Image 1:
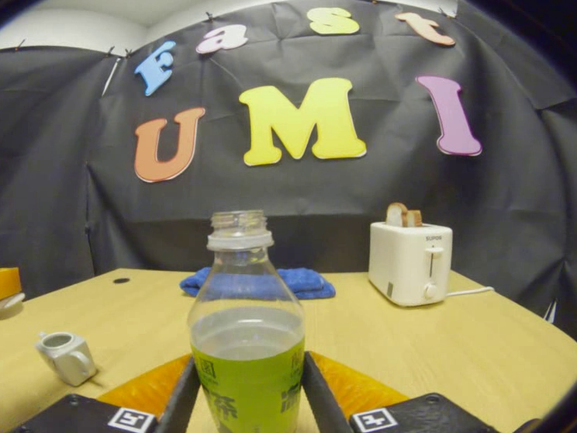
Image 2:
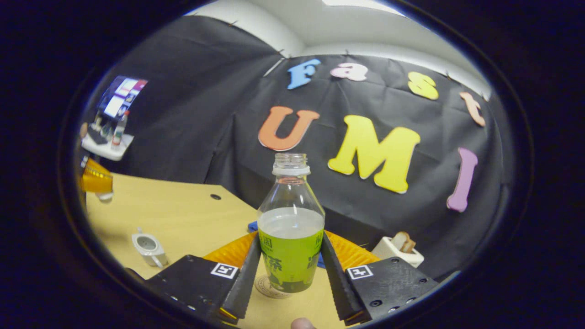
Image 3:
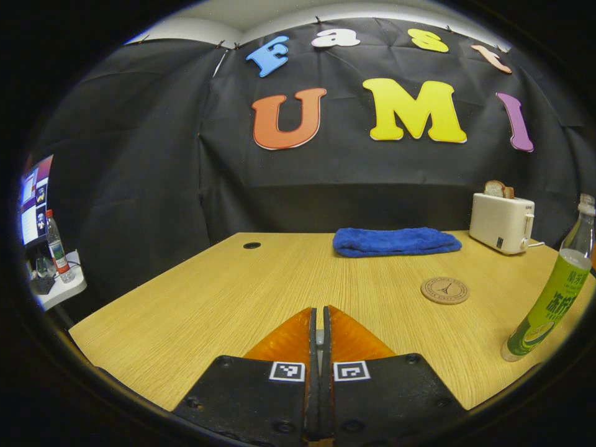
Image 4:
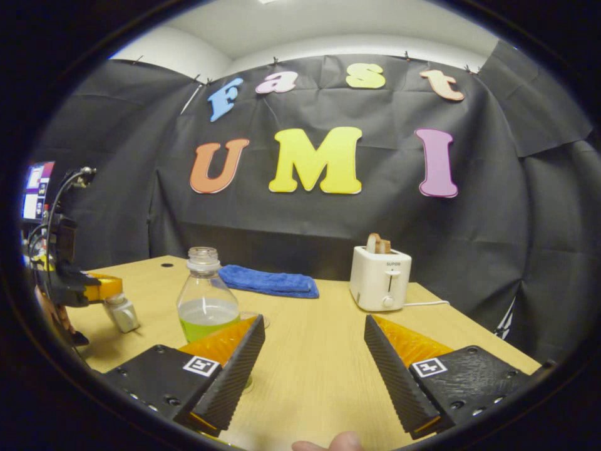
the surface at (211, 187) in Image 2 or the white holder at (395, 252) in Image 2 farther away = the surface at (211, 187) in Image 2
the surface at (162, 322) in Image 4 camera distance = 0.280 meters
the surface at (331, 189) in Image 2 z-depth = 0.523 meters
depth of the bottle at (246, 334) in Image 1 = 0.094 meters
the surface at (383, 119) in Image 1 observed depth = 0.574 meters
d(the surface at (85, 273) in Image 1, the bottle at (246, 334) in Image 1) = 1.023 meters
